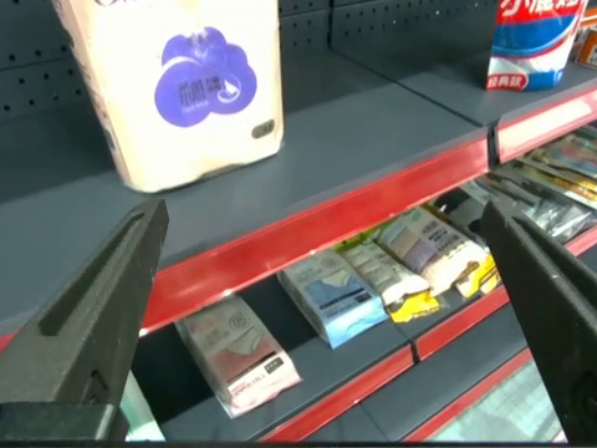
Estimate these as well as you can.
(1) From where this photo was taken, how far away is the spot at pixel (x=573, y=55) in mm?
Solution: 566 millimetres
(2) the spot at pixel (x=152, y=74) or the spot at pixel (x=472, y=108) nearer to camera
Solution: The spot at pixel (x=152, y=74)
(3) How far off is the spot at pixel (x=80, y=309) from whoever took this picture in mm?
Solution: 87 millimetres
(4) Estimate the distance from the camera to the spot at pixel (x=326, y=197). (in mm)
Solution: 356 millimetres
